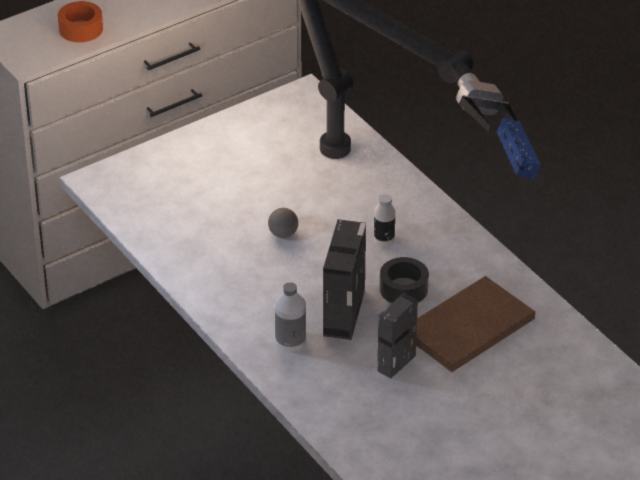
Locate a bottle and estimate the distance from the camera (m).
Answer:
(290, 319), 5.045 m

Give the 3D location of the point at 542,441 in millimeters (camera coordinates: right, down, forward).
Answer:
(469, 425, 4905)

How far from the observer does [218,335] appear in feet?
16.891

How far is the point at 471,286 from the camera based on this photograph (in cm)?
523.3

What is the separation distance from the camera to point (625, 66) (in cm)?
705.1

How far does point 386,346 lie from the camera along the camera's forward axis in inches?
196.56

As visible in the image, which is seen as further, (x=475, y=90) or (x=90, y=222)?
(x=90, y=222)

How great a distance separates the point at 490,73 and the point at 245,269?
193.0 centimetres

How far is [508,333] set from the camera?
16.865ft

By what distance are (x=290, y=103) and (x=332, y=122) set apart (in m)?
0.251

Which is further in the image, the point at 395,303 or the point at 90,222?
the point at 90,222

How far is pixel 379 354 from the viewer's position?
502.4 centimetres

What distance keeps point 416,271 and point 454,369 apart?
0.984 ft

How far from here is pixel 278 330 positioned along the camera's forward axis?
508.3 centimetres

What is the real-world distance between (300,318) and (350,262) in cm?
16.6

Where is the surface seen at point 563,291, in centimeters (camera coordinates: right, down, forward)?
(65.9, 13.9, 629.2)

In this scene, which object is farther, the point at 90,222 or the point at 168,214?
the point at 90,222

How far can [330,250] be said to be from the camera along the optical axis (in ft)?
16.581
